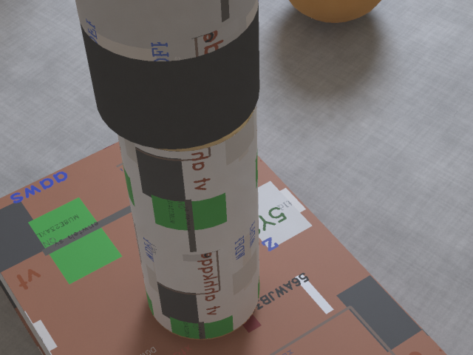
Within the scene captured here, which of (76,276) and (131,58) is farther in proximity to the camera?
(76,276)

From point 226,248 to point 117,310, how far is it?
0.088 m

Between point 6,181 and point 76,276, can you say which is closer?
point 76,276

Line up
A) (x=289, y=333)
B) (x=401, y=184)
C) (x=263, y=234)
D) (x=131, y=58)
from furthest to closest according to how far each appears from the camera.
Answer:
(x=401, y=184), (x=263, y=234), (x=289, y=333), (x=131, y=58)

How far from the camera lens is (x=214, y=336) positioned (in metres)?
0.412

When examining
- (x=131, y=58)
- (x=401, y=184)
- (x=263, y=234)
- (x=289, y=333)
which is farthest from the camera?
(x=401, y=184)

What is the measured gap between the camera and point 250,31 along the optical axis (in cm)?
29.7

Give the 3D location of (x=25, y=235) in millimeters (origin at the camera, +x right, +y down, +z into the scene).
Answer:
(-107, 29, 461)

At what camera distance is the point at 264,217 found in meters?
0.464

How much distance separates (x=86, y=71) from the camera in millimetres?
591

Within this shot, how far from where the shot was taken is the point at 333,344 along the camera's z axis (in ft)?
1.357

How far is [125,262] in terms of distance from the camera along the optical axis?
1.469ft

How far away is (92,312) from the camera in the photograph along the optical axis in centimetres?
42.9

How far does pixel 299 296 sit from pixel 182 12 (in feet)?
0.650

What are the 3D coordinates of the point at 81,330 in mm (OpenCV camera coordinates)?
(-72, 71, 423)

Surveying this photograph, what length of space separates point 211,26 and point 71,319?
19.9 cm

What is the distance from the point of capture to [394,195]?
514mm

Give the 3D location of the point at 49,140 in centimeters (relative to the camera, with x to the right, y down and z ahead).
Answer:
(-11.3, -2.3, 55.1)

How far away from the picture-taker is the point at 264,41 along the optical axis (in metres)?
0.606

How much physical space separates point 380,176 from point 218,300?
169 millimetres

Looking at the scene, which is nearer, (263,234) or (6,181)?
(263,234)

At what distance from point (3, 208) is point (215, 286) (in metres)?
0.147

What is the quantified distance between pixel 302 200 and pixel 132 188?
180 mm
